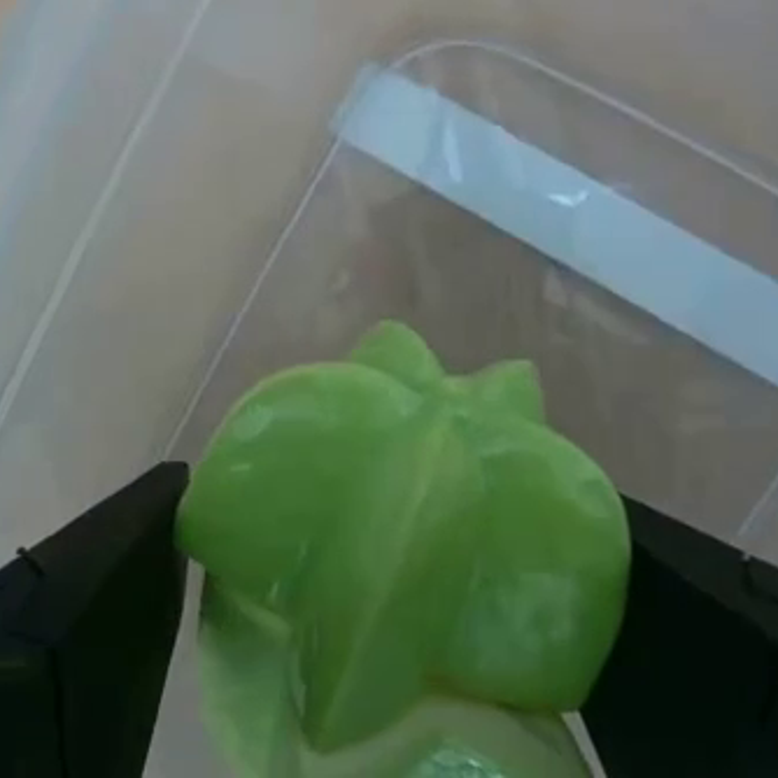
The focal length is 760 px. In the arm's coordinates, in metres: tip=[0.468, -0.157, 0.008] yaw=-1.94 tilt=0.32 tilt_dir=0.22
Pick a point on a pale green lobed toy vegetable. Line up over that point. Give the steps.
Pale green lobed toy vegetable: at (404, 529)
Spot straight below the gripper: (353, 491)
Gap right in the image ≈ 0.008 m
Gap up in the image ≈ 0.005 m (measured in the arm's xy plane; from this camera angle, the point appears below the landing spot)
Image right, in the arm's axes = (cos(yaw), sin(yaw)) = (cos(-1.94), sin(-1.94)) = (-0.361, -0.933)
Image up, in the arm's axes = (-sin(yaw), cos(yaw)) = (0.933, -0.361)
Move = gap right × image right + gap up × image up = 0.008 × (-0.361, -0.933) + 0.005 × (0.933, -0.361) = (0.002, -0.009) m
Target = tip + move = (0.468, -0.157) + (0.002, -0.009) = (0.470, -0.166) m
Distance to move = √(0.002² + (-0.009)²) = 0.009 m
Lined up to begin with (within 0.02 m)? 0.009 < 0.02, so yes
